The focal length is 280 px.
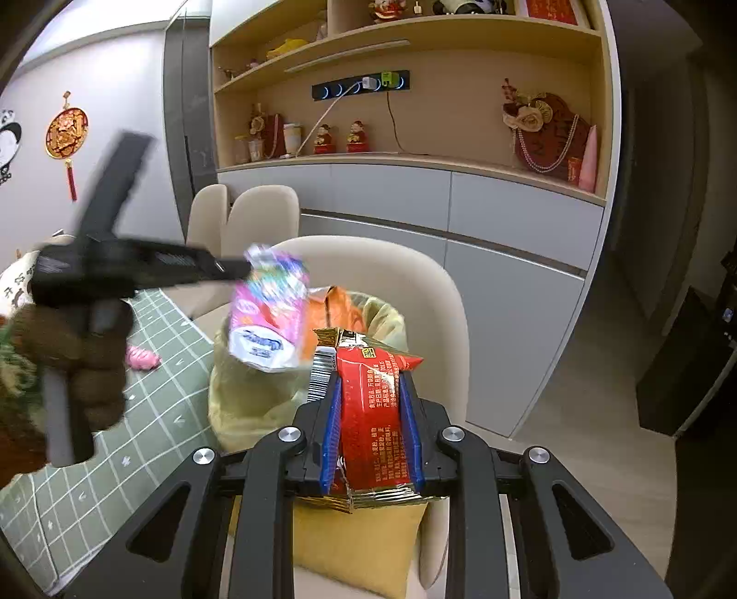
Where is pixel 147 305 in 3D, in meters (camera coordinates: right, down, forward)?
(-0.487, -0.010, 0.487)

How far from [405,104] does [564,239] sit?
2.495ft

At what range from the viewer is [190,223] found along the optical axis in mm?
1330

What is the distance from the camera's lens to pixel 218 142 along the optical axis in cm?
116.3

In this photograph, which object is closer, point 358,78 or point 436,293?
point 436,293

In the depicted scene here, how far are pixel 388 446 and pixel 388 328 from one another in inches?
8.62

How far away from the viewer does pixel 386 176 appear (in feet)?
2.592

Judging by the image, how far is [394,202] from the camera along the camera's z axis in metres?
0.824

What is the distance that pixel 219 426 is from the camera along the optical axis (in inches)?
9.56

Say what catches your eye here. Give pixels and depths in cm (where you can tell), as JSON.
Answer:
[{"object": "beige chair", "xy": [415, 267], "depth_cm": 37.9}, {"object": "tissue pack", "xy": [270, 318]}, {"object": "yellow cushion", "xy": [359, 544]}, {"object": "red snack wrapper", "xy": [371, 415], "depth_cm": 10.1}]

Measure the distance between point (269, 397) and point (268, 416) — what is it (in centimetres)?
2.0

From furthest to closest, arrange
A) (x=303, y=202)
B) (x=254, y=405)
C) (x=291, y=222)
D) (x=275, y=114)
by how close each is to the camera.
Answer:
(x=275, y=114) > (x=303, y=202) > (x=291, y=222) > (x=254, y=405)

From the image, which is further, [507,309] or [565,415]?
[565,415]

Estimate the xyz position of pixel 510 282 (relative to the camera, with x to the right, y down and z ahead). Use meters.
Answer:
(0.397, -0.077, 0.728)

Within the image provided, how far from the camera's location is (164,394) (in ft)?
0.978

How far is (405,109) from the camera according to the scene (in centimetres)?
88.9

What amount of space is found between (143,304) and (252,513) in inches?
25.97

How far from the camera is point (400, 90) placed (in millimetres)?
853
